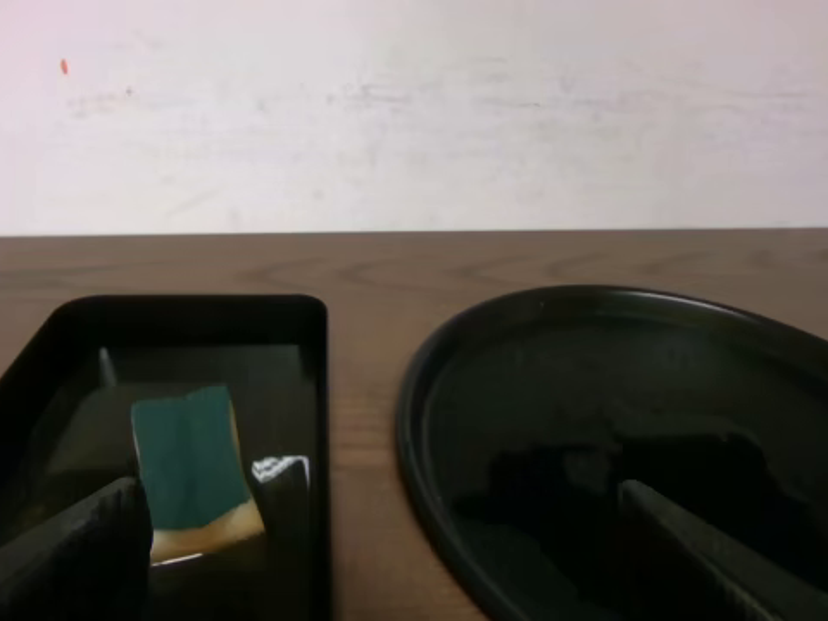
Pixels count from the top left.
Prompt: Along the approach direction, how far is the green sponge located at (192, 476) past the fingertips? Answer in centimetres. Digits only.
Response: 15.0

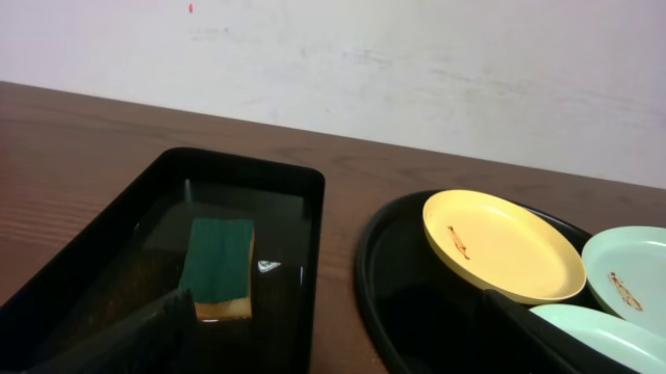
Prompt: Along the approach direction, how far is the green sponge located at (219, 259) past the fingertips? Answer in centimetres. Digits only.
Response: 15.2

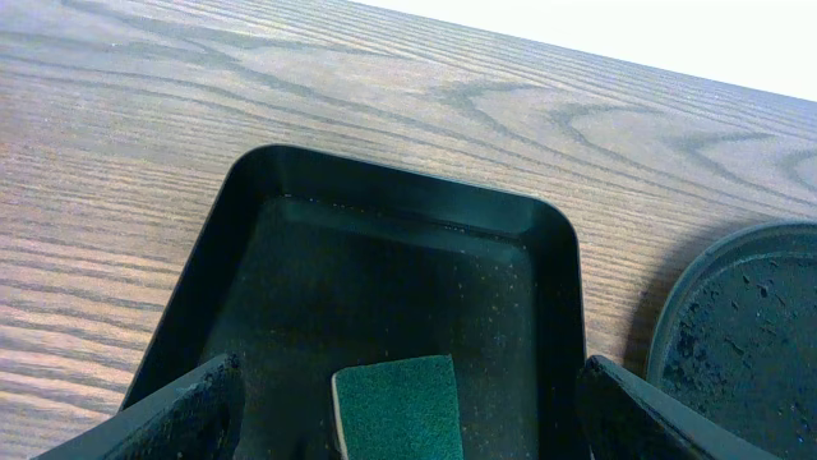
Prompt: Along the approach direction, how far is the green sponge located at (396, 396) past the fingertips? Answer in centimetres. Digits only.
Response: 5.9

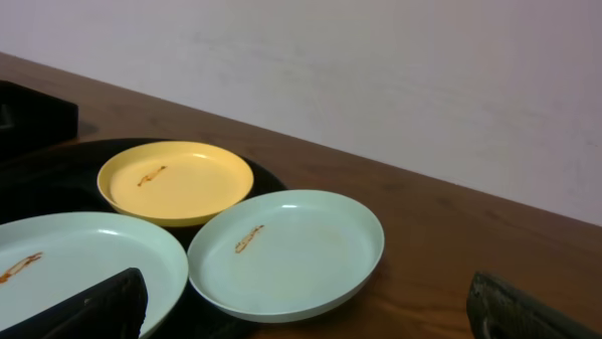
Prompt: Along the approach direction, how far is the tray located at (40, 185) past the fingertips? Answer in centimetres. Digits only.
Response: 26.7

